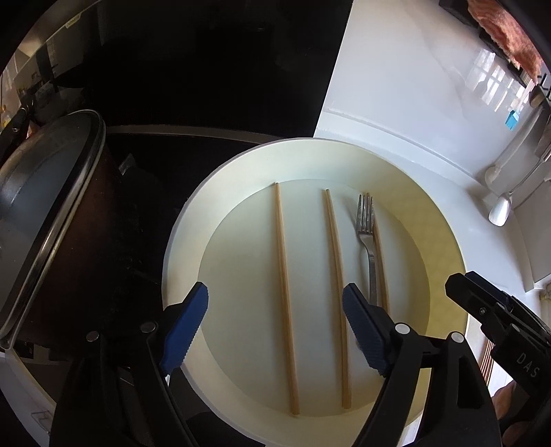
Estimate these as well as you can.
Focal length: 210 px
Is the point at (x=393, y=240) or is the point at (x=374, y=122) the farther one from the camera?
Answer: the point at (x=374, y=122)
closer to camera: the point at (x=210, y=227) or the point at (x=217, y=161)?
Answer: the point at (x=210, y=227)
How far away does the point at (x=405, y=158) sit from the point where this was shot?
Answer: 0.353 metres
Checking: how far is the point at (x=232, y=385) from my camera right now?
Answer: 0.135 metres
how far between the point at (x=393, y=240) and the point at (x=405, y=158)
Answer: 0.239 metres
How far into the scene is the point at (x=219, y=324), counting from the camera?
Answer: 0.161 metres
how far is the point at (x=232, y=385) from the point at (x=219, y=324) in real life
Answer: 0.055 metres
